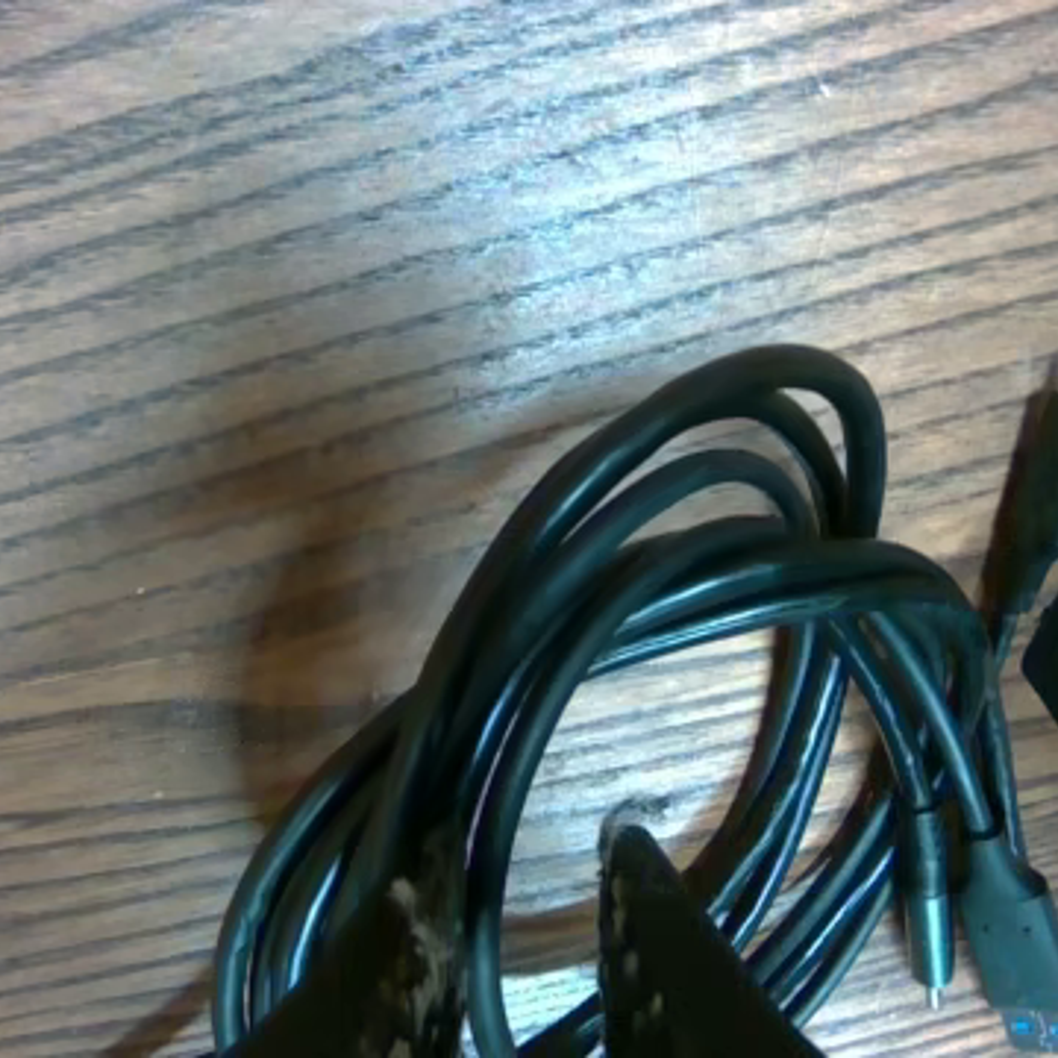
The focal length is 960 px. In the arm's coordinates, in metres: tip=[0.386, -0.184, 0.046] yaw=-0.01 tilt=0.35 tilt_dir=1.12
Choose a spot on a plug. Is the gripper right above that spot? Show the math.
Plug: pixel (1006, 909)
Spot straight below the gripper: (520, 806)
Error right in the picture ≈ 0.083 m
Error up in the picture ≈ -0.035 m
Picture right, in the arm's axes = (cos(yaw), sin(yaw)) = (cos(-0.01), sin(-0.01)) = (1.000, -0.010)
Picture up, in the arm's axes = (-sin(yaw), cos(yaw)) = (0.010, 1.000)
Move = error right * picture right + error up * picture up = 0.083 * (1.000, -0.010) + (-0.035) * (0.010, 1.000) = (0.083, -0.036) m
Goal = tip + move = (0.386, -0.184) + (0.083, -0.036) = (0.469, -0.220) m
Distance to move = sqrt(0.083^2 + (-0.036)^2) = 0.090 m
Lined up (within 0.02 m)? 0.090 >= 0.02, so no
